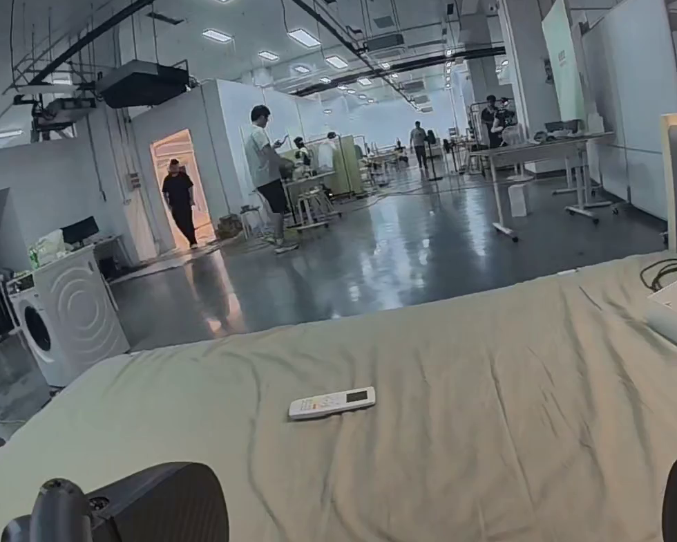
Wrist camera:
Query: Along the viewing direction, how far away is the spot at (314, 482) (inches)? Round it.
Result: Around 20 inches.
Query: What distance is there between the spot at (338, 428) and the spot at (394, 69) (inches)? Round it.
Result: roughly 277 inches
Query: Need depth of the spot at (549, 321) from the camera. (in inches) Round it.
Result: 28 inches from the camera.
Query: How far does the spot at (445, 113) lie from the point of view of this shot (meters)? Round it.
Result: 6.44 meters or so.
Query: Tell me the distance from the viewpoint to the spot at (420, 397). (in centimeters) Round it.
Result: 63 centimeters or so.
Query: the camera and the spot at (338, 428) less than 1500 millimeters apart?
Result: yes
